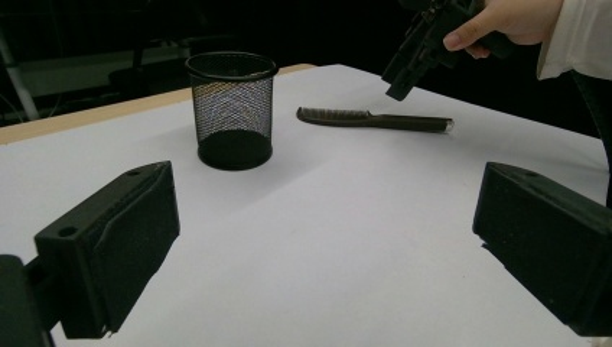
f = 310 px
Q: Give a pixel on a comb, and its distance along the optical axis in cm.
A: (x=374, y=120), 43.6 centimetres
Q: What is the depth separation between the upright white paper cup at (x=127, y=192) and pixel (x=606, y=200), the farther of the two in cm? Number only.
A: not in frame
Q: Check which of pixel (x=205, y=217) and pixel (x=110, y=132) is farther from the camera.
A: pixel (x=110, y=132)
